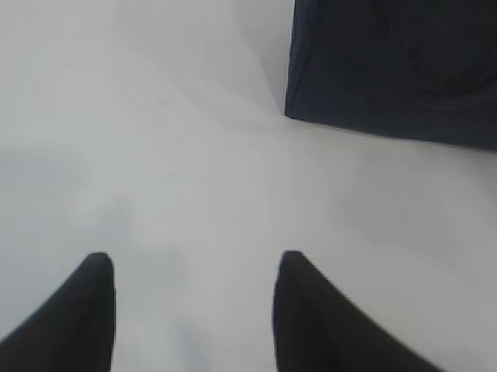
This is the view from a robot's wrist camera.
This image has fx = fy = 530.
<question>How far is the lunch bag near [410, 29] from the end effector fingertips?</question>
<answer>I estimate 23.3 cm.</answer>
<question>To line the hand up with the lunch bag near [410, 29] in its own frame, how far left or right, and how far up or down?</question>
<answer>The gripper should go 12.1 cm right and 3.0 cm up.</answer>
